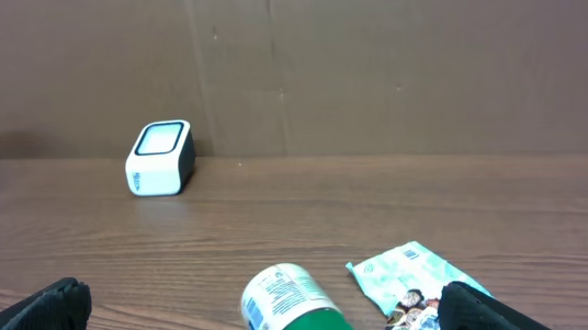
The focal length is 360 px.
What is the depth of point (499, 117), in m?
0.537
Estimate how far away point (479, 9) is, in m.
0.482
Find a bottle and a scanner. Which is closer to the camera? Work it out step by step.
Bottle: at (300, 318), depth ~ 23.2 cm
Scanner: at (160, 156), depth ~ 55.8 cm
Depths: 23.2 < 55.8
Closer: bottle
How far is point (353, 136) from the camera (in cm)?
61.2
